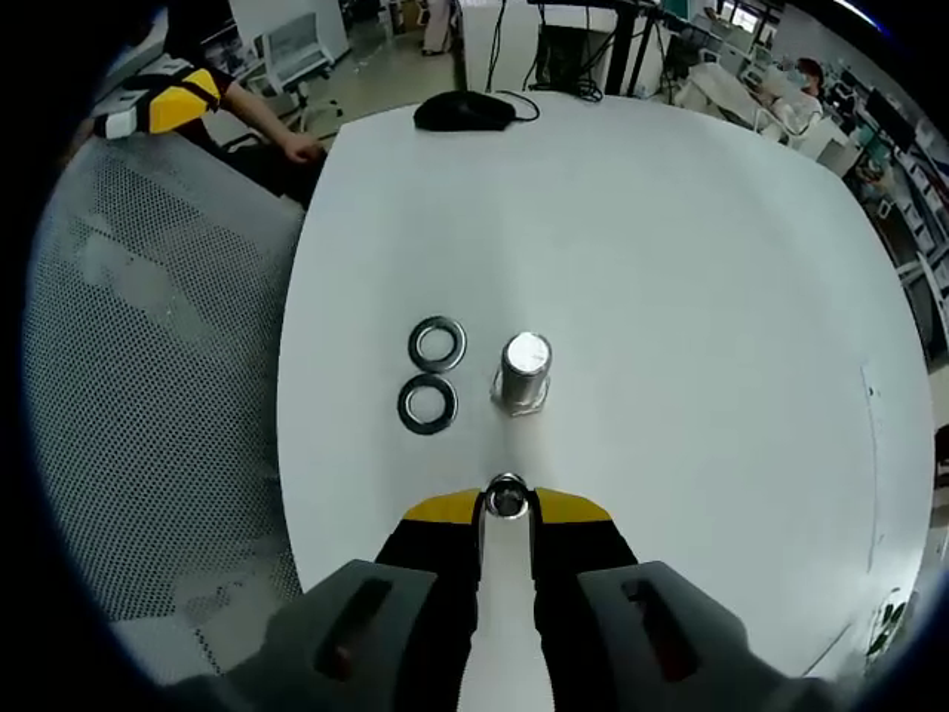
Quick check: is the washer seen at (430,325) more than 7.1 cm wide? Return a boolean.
False
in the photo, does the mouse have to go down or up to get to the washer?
Down
